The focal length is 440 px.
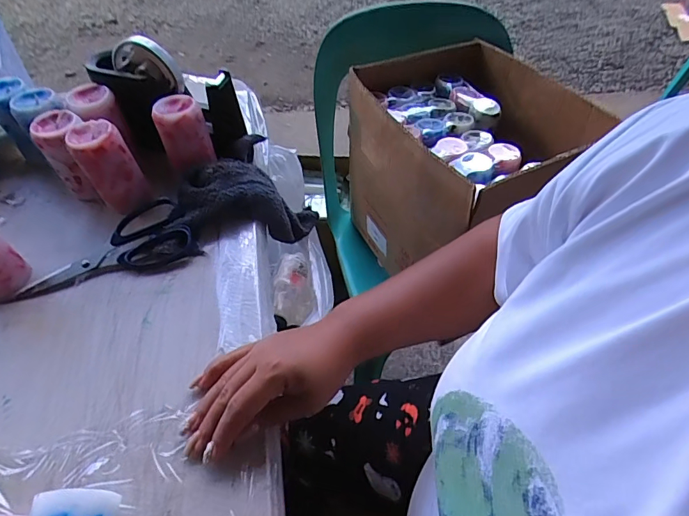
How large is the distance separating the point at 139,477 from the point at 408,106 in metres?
0.625

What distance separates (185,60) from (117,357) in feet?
7.218

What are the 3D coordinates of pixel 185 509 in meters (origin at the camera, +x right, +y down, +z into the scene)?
(-0.113, 0.180, 0.318)

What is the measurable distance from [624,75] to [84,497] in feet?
8.668

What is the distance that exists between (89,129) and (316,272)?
11.39 inches

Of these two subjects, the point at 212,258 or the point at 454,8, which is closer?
the point at 212,258

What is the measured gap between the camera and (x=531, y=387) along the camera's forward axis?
226 millimetres

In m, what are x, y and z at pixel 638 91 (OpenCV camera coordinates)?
(1.422, -0.806, 2.088)

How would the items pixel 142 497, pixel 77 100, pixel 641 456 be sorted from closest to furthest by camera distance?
pixel 641 456, pixel 142 497, pixel 77 100

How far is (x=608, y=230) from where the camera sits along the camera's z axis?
0.734 ft

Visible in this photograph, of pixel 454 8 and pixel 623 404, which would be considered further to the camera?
pixel 454 8

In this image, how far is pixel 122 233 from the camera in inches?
18.64

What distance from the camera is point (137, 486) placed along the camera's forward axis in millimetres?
328

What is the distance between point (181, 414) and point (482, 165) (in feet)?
1.568

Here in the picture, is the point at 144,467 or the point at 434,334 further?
the point at 434,334

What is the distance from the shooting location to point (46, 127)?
1.573 ft

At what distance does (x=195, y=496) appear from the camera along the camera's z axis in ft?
1.062

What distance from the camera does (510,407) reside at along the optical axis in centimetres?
23.5

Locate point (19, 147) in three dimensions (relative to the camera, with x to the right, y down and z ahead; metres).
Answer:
(-0.404, -0.137, 0.556)

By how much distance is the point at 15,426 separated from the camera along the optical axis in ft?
1.187

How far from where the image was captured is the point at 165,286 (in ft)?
1.460

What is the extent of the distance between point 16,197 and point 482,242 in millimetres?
541

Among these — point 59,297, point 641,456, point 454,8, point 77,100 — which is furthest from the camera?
point 454,8
